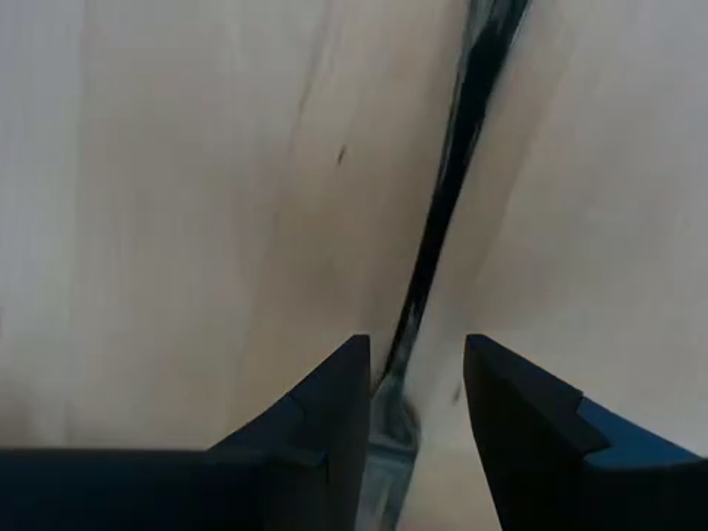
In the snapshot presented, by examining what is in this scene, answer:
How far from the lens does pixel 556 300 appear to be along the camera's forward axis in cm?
11.0

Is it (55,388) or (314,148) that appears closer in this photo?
(314,148)

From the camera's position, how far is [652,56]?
89 mm

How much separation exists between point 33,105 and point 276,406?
0.088 meters

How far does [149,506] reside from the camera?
0.037 meters

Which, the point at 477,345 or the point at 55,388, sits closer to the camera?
the point at 477,345

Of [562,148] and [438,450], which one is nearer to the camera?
[562,148]

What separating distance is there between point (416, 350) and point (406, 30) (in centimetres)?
7.2

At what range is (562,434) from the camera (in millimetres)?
61

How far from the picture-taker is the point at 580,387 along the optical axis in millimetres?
118

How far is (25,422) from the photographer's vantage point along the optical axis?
14.2 centimetres

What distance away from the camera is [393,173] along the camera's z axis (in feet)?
0.337

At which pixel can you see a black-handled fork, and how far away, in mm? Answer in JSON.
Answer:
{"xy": [449, 207], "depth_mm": 104}

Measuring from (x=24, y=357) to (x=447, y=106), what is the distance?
129mm

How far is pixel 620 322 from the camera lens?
0.361 ft

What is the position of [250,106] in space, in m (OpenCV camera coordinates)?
(-0.022, -0.033, 0.101)

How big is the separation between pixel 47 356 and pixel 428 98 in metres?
0.120

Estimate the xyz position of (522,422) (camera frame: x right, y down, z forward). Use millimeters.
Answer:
(26, 24, 73)
